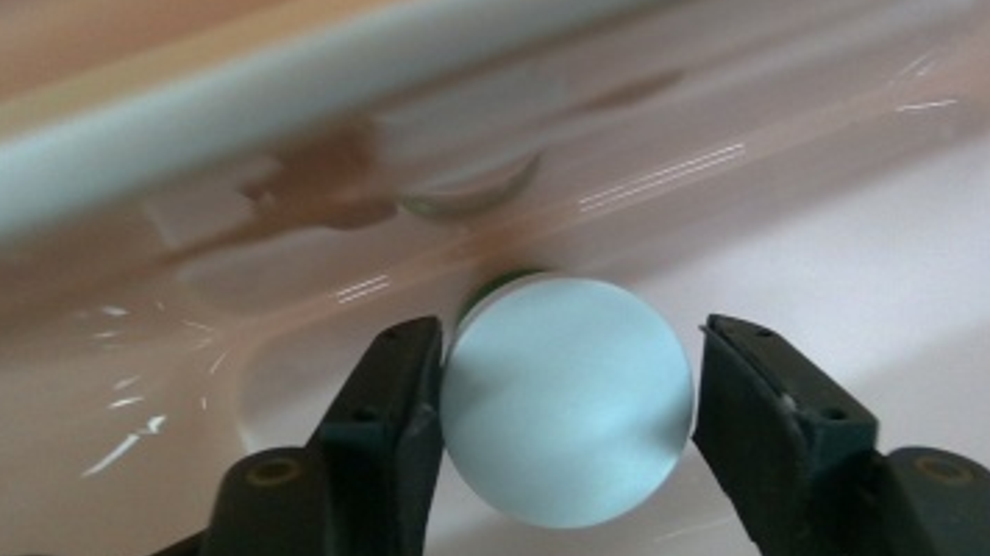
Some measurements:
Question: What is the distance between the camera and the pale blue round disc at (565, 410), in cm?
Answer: About 9 cm.

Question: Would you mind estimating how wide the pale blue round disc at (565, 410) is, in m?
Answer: About 0.04 m.

